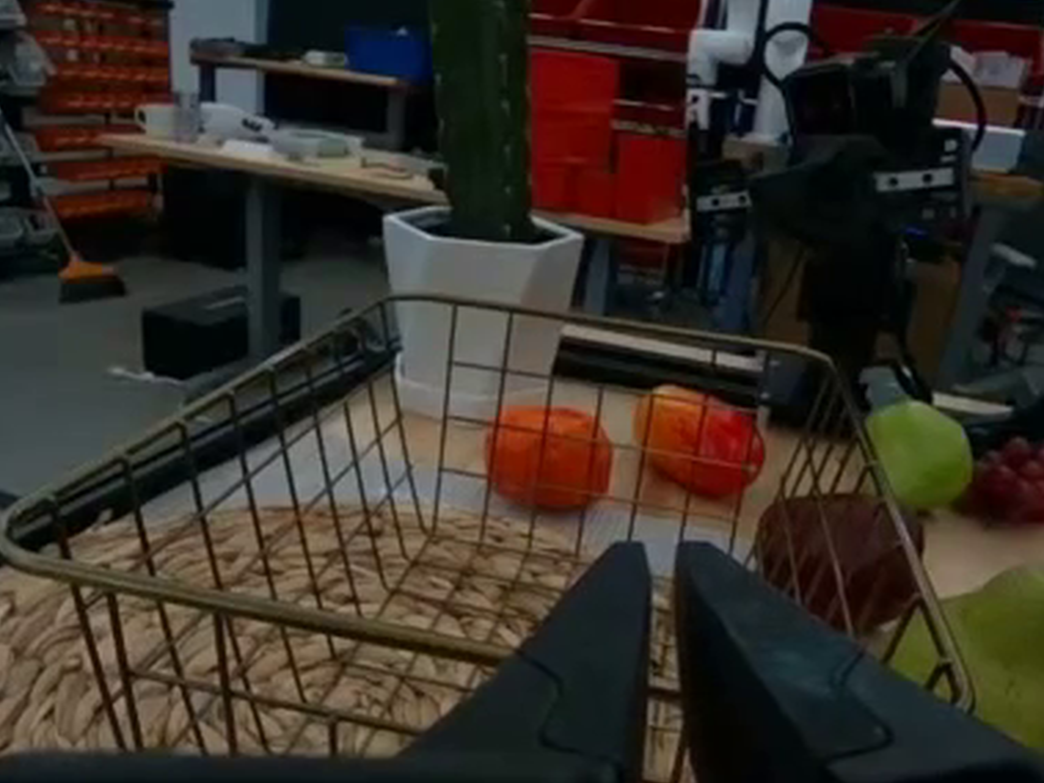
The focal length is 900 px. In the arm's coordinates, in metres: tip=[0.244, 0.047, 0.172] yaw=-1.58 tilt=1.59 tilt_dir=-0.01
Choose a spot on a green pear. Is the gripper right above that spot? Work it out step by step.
Green pear: at (1017, 616)
Spot straight below the gripper: below the image
Gap right in the image ≈ 0.166 m
Gap up in the image ≈ 0.204 m
Image right, in the arm's axes = (cos(yaw), sin(yaw)) = (cos(-1.58), sin(-1.58)) = (-0.009, -1.000)
Image up, in the arm's axes = (-sin(yaw), cos(yaw)) = (1.000, -0.009)
Move = gap right · image right + gap up · image up = 0.166 · (-0.009, -1.000) + 0.204 · (1.000, -0.009) = (0.203, -0.168) m
Goal = tip + move = (0.244, 0.047) + (0.203, -0.168) = (0.447, -0.121) m
Distance to move = √(0.203² + (-0.168)²) = 0.264 m
Lined up (within 0.02 m)? 0.264 ≥ 0.02, so no
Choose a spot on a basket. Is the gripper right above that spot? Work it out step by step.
Basket: at (331, 580)
Spot straight below the gripper: below the image
Gap right in the image ≈ -0.116 m
Gap up in the image ≈ 0.282 m
Image right, in the arm's axes = (cos(yaw), sin(yaw)) = (cos(-1.58), sin(-1.58)) = (-0.009, -1.000)
Image up, in the arm's axes = (-sin(yaw), cos(yaw)) = (1.000, -0.009)
Move = gap right · image right + gap up · image up = -0.116 · (-0.009, -1.000) + 0.282 · (1.000, -0.009) = (0.283, 0.113) m
Goal = tip + move = (0.244, 0.047) + (0.283, 0.113) = (0.527, 0.160) m
Distance to move = √(0.283² + 0.113²) = 0.305 m
Lined up (within 0.02 m)? 0.305 ≥ 0.02, so no
